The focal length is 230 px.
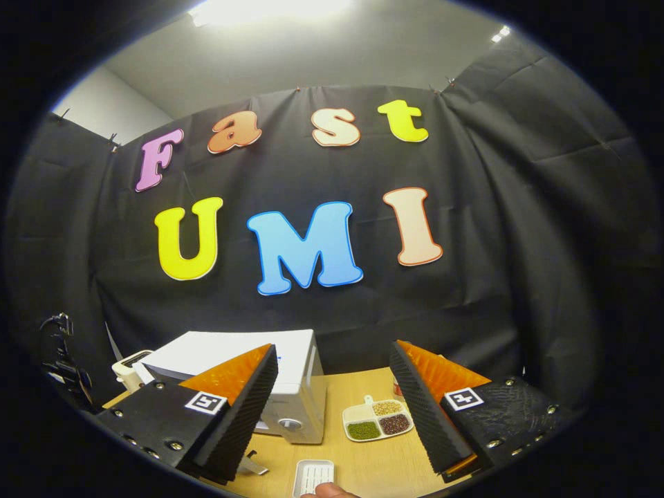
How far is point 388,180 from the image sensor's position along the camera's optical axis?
736 millimetres

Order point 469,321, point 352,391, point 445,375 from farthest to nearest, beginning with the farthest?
1. point 469,321
2. point 352,391
3. point 445,375

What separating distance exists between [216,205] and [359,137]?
59.8cm

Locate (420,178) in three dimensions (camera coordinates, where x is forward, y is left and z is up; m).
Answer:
(0.732, -0.328, 0.298)

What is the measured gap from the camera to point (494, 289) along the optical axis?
25.35 inches

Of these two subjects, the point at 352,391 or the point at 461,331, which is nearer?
the point at 352,391

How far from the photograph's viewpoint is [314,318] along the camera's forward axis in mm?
701

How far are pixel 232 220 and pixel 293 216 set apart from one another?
213 mm

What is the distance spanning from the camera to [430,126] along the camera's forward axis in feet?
2.428

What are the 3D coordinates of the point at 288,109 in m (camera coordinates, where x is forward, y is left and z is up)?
(0.726, 0.179, 0.654)

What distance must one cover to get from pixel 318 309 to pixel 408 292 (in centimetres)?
30.9

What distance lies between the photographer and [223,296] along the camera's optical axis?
684 mm

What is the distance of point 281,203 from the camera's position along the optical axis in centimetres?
71.0

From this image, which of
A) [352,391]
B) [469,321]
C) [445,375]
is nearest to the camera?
[445,375]

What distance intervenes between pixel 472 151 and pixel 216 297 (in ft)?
3.842

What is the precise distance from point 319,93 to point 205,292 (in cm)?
103.9

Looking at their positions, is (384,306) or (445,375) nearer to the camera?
(445,375)

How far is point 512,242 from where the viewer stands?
594mm

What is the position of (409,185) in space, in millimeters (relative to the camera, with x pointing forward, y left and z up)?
(732, -278, 262)

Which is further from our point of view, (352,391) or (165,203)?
(165,203)

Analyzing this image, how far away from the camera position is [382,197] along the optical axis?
73.1 cm

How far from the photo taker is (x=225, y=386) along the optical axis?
3.18 inches

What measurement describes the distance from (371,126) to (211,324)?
104.5cm
